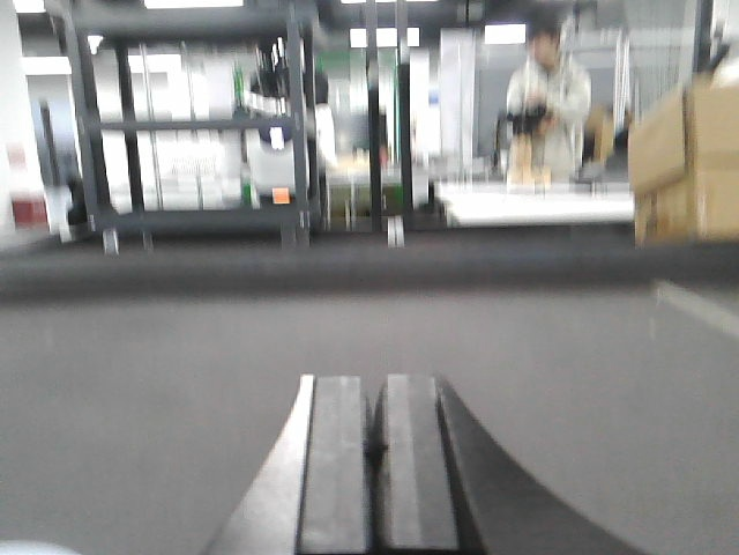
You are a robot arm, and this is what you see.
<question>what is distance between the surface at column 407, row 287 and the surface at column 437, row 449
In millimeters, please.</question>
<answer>915</answer>
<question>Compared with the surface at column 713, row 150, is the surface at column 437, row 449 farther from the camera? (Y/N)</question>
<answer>N</answer>
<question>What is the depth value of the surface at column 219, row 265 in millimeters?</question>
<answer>992</answer>
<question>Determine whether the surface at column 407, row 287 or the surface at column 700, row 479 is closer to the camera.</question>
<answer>surface at column 700, row 479</answer>
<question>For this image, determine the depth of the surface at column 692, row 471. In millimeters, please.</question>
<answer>451</answer>
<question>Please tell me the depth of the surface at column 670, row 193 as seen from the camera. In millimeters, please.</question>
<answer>1016</answer>
